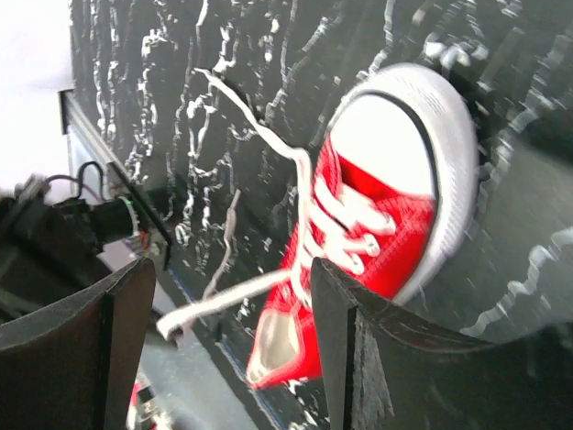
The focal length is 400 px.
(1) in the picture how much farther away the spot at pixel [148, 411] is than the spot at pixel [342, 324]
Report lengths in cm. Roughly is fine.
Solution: 76
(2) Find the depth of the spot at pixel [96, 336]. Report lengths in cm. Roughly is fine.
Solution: 9
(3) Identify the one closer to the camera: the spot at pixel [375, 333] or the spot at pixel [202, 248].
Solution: spot at pixel [375, 333]
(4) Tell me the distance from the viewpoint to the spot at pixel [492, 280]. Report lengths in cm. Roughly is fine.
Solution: 23
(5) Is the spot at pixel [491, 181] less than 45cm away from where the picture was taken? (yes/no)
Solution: yes
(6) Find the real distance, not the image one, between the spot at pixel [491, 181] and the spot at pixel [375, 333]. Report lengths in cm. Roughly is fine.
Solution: 17
